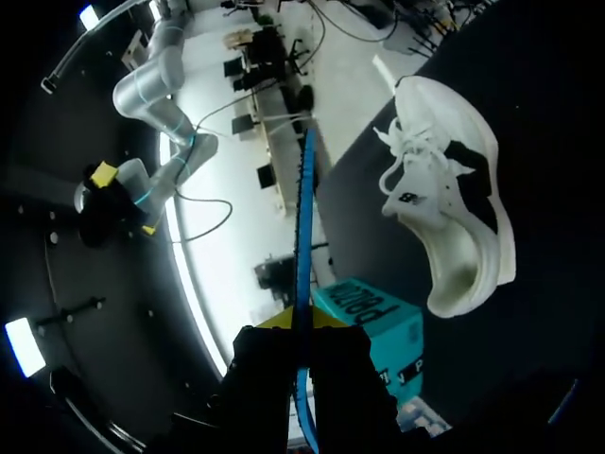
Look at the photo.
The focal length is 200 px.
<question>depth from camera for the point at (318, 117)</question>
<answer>2.42 m</answer>
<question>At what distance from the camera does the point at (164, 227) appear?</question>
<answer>2.47 m</answer>
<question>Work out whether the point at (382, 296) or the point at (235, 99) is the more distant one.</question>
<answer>the point at (235, 99)</answer>
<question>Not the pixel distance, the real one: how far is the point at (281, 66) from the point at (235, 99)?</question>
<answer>1.23 m</answer>
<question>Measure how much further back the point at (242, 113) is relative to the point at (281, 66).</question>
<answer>0.81 m</answer>
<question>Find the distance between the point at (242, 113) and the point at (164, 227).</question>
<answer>2.41 m</answer>
